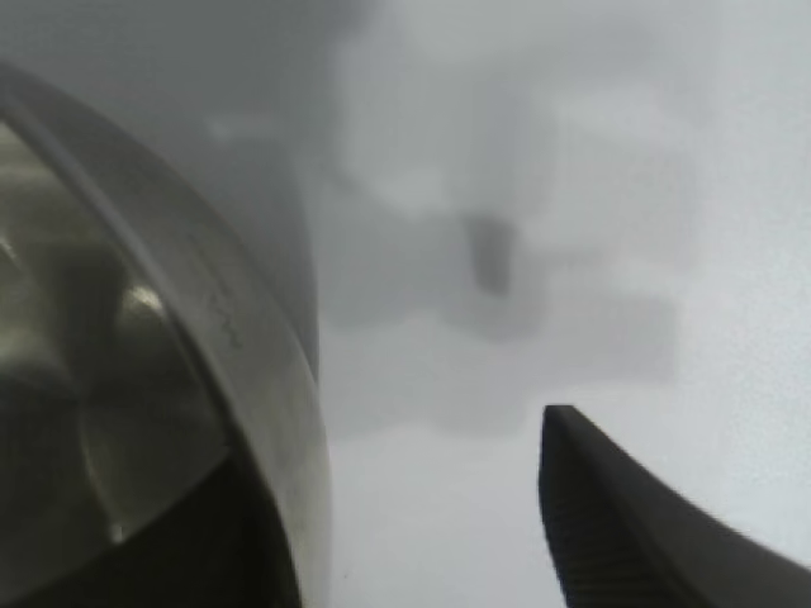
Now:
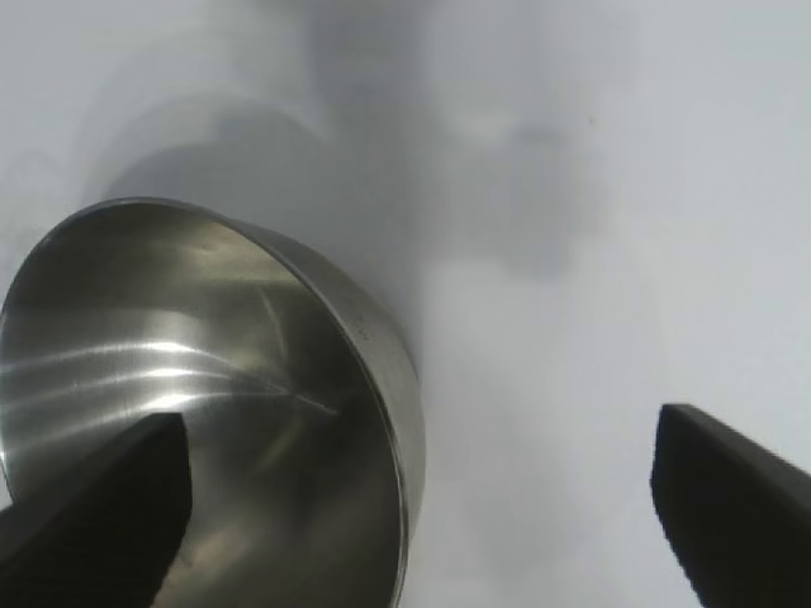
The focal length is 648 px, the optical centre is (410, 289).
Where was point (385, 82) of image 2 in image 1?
out of view
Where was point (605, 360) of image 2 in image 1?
[336, 311]
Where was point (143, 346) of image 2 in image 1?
out of view
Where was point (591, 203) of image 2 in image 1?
[300, 55]
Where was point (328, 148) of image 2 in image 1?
out of view
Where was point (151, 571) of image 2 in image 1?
on the gripper
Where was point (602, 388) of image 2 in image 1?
[334, 355]
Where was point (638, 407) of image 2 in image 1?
[387, 380]
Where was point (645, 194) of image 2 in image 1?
[381, 38]
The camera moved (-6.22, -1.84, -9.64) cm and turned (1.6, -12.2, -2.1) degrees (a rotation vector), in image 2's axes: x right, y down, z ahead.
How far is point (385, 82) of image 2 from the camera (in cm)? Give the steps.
Match in image 1: out of view, so can't triangulate
Estimated depth: about 28.4 cm
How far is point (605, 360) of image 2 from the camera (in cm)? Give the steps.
Match in image 1: (336, 311)
Lens distortion: small
Corrected for the turn = (336, 311) rotated by (-1.6, 12.2, 2.1) degrees = (473, 329)
Shift in x = 473 - 605 = -132 px
Pixels from centre = 473 - 410 = 63 px
Depth = (focal length * move right - pixels from centre * move ahead) / shift = (648 * (-6.22) - 63 * (-9.64)) / (-132) = (-4030.56 - (-607.32)) / (-132) = -3423.24 / (-132) = 25.9 cm
